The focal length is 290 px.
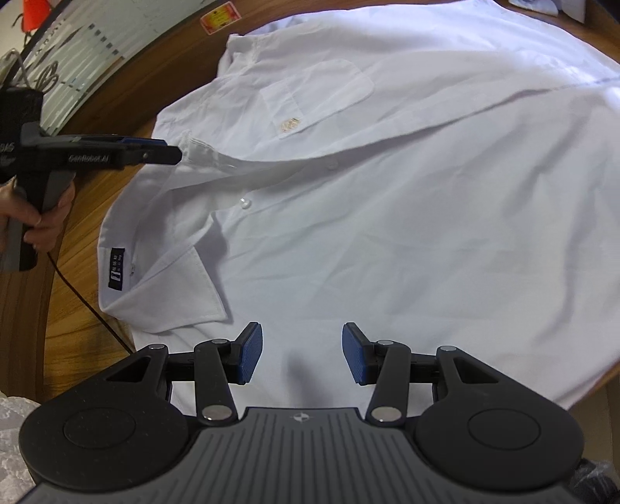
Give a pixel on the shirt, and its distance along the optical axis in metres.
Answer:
(426, 193), 0.199 metres

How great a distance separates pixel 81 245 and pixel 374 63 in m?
0.552

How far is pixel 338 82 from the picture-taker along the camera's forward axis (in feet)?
0.920

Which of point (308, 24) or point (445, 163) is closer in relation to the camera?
point (445, 163)

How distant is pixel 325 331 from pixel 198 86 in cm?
49.4

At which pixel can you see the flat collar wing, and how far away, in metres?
(181, 287), 0.231 metres

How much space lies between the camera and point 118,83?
1.244 feet

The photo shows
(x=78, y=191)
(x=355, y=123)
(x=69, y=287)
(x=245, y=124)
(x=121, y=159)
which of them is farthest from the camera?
(x=78, y=191)

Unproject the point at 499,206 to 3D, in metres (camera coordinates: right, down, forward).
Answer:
(0.144, -0.043, 0.173)

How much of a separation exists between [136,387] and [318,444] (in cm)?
4.8

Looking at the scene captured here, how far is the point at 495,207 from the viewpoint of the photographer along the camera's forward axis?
174 mm

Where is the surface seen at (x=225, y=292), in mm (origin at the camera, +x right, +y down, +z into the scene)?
(-64, 22, 234)

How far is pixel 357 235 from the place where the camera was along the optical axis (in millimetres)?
210

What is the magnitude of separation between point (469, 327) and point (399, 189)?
0.377 ft

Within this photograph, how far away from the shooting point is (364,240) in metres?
0.207

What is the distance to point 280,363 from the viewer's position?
19.6 centimetres

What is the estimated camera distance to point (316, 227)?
8.86 inches

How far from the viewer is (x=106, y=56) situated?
328 millimetres

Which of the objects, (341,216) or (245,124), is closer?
(341,216)

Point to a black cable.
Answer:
[88, 305]
